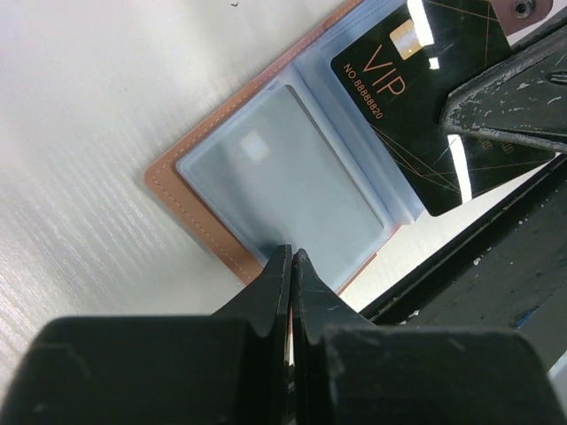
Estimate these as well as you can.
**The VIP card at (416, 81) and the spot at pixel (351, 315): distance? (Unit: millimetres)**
94 mm

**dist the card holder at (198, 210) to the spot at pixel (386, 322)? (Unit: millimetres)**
122 mm

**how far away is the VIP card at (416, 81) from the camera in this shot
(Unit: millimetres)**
129 mm

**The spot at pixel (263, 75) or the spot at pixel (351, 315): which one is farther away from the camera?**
The spot at pixel (263, 75)

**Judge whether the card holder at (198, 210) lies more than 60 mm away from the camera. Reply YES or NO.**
YES

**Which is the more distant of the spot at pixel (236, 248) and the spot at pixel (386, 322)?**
The spot at pixel (386, 322)

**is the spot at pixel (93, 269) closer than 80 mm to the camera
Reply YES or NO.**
NO

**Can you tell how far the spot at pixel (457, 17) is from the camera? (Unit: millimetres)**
117 mm

